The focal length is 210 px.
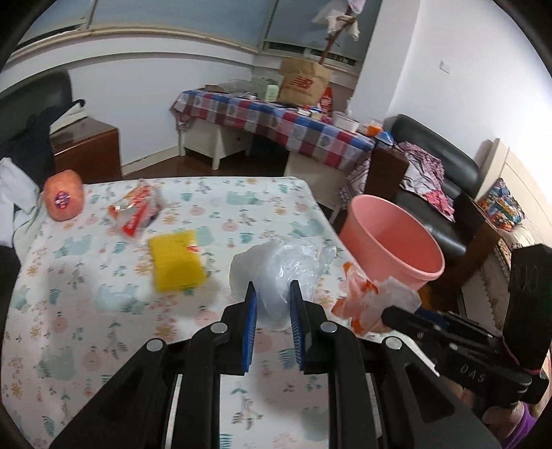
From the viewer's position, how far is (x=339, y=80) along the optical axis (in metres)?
1.298

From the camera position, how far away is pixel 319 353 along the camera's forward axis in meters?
0.065

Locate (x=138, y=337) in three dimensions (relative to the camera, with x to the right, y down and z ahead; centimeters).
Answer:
(-12.7, 9.5, 15.1)

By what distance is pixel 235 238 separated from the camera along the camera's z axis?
28.3 centimetres

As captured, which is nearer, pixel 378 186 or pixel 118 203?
pixel 118 203

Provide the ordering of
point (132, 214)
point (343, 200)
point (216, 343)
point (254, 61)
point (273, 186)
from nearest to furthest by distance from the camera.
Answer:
point (216, 343) → point (132, 214) → point (273, 186) → point (343, 200) → point (254, 61)

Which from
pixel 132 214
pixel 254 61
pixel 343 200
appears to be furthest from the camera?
pixel 254 61

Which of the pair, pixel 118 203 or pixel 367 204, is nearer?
pixel 118 203

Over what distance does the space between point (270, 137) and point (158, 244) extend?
1.029m

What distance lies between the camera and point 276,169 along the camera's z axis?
1.607 metres

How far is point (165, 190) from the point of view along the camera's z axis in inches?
12.32

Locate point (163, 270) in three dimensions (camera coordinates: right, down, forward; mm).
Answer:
(-121, 38, 206)

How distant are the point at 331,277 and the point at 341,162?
869mm

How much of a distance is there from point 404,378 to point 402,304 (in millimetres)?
117

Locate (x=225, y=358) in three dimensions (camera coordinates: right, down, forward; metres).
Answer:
(-0.018, 0.043, 0.065)

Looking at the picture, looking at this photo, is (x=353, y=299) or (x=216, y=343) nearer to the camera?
(x=216, y=343)

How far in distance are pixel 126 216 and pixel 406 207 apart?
3.524 ft

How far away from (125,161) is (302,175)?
1139 mm

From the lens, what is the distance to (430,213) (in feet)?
2.937

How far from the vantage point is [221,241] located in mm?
273

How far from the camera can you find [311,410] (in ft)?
0.454

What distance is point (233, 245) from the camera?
0.273 metres

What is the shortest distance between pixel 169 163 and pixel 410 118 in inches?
70.01
